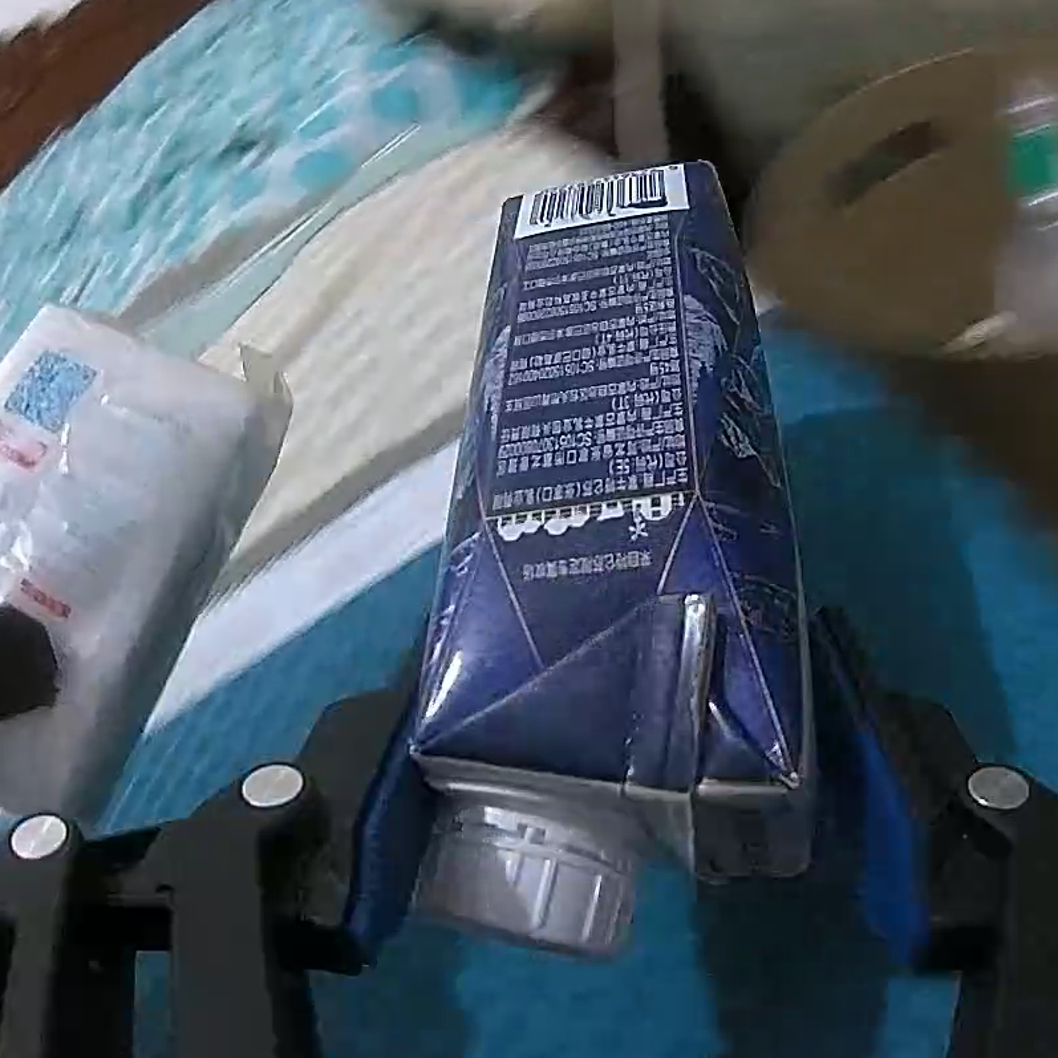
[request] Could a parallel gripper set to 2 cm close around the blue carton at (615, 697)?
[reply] No.
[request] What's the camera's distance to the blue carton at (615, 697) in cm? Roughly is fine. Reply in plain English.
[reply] Approximately 8 cm.
